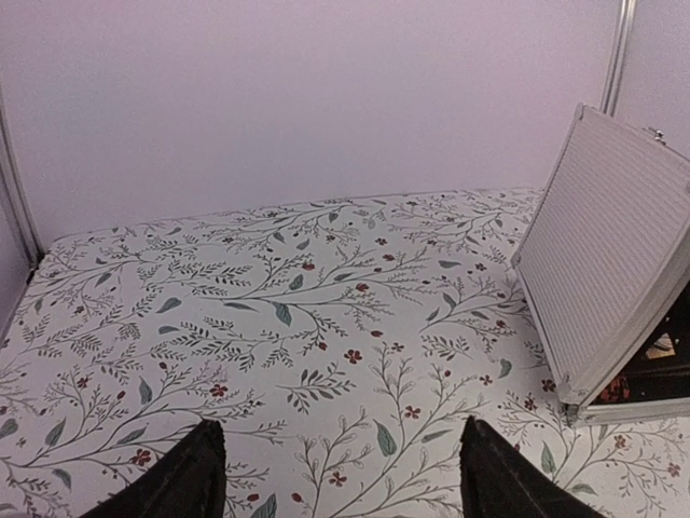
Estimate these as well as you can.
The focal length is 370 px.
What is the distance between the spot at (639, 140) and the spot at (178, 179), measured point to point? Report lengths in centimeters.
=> Roughly 56.4 cm.
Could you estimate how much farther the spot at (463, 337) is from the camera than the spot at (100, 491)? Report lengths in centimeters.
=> Close to 16.9 cm.
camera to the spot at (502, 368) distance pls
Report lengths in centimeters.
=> Somewhere near 32.8 cm.
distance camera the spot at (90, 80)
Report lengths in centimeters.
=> I'd estimate 38.1 cm.
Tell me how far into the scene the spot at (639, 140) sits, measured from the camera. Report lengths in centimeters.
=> I'd say 21.3 cm.
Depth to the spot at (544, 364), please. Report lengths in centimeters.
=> I'd estimate 33.1 cm.
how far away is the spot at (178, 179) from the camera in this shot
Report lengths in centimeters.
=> Looks like 51.0 cm.
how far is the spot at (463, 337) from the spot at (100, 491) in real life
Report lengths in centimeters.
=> The distance is about 36.3 cm.
